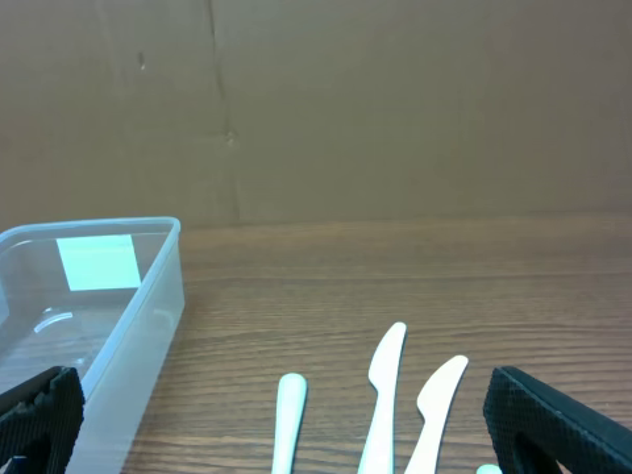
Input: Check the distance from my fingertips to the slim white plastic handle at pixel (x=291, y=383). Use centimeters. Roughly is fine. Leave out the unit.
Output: 27
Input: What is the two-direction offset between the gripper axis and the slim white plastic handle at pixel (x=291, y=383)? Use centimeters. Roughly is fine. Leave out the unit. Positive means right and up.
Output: 1, -18
